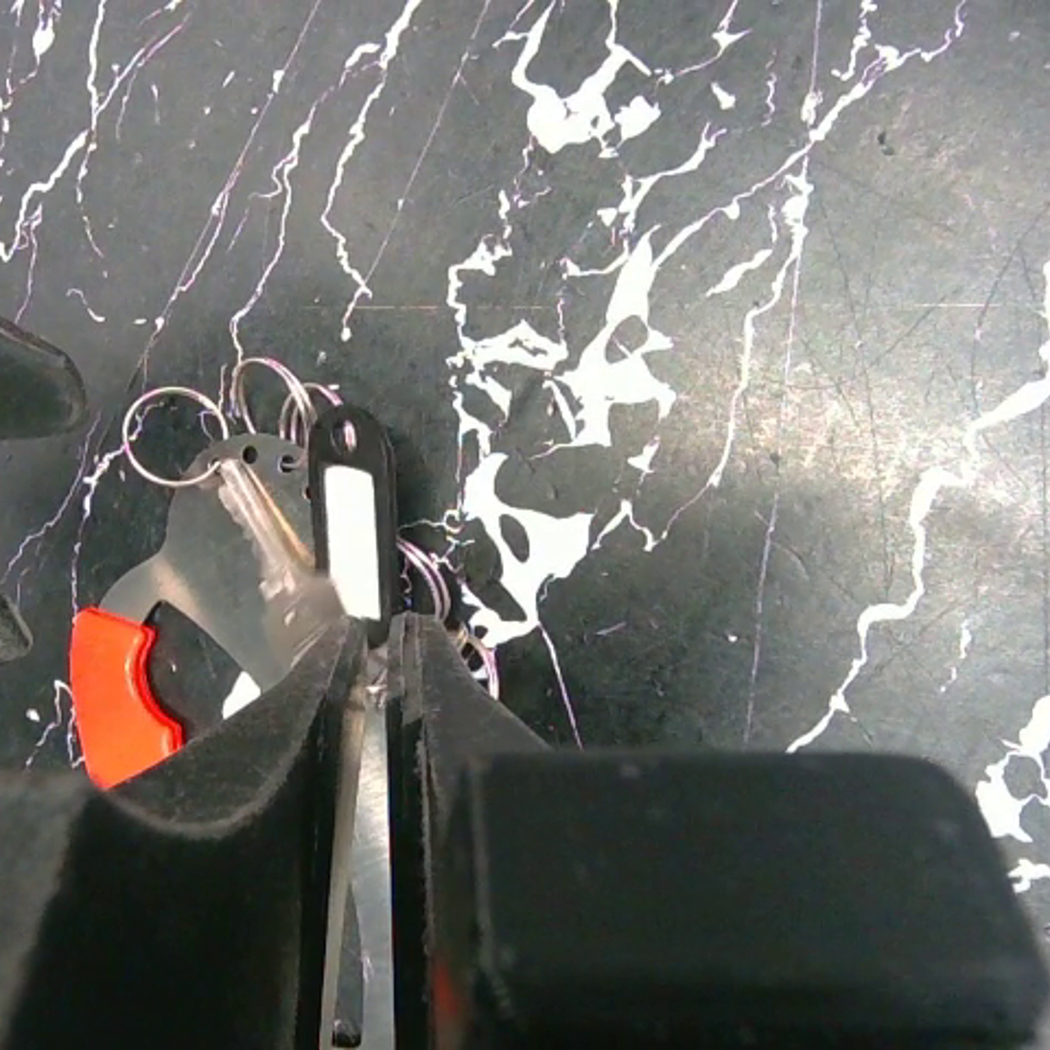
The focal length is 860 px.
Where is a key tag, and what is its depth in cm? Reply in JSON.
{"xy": [351, 453], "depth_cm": 16.4}
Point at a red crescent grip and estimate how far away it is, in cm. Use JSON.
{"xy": [127, 733], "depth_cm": 19.5}
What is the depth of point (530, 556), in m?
0.17
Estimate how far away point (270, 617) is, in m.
0.18
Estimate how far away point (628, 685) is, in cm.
16.1
